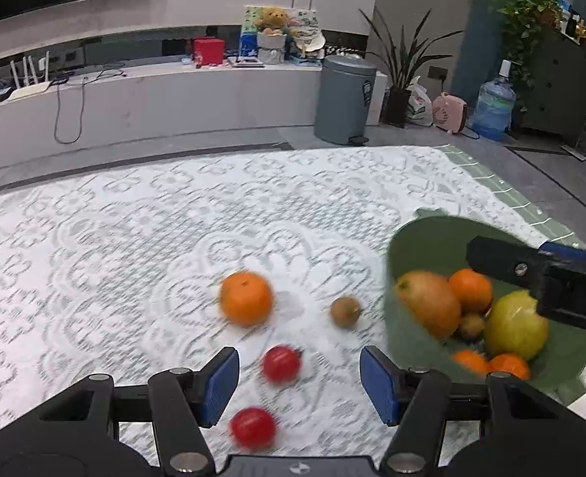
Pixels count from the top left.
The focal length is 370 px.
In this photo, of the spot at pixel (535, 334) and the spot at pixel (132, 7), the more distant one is the spot at pixel (132, 7).
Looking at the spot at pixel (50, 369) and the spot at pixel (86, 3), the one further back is the spot at pixel (86, 3).
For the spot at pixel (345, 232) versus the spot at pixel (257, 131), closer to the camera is the spot at pixel (345, 232).
